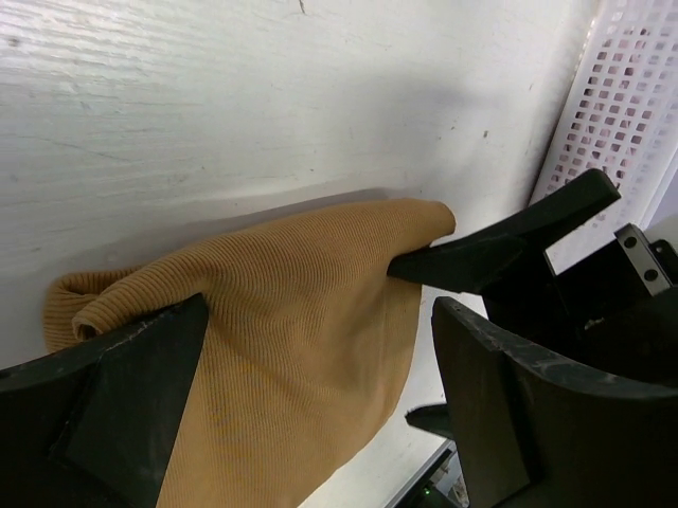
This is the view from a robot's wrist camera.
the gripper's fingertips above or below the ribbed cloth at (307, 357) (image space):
above
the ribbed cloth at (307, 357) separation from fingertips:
48 mm
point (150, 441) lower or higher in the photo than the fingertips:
lower
